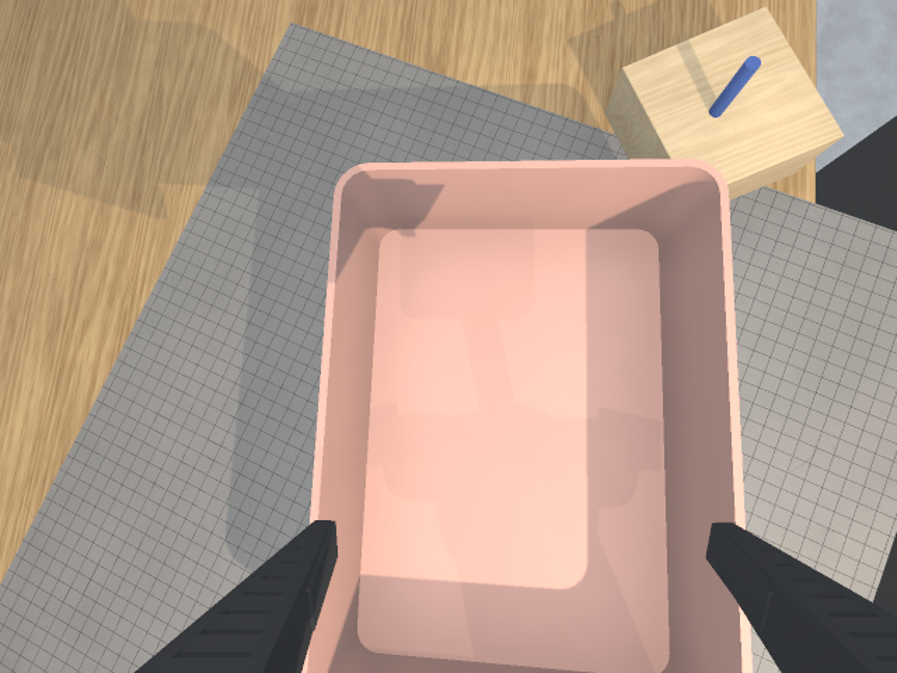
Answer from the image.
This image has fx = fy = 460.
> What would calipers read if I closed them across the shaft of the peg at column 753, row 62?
7 mm.
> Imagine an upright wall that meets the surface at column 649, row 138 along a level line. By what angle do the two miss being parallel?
0°.
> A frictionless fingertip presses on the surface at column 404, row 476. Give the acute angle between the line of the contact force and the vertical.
0°.
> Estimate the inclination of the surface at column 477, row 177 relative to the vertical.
0°.
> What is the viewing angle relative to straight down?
10°.
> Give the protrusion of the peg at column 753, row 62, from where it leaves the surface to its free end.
35 mm.
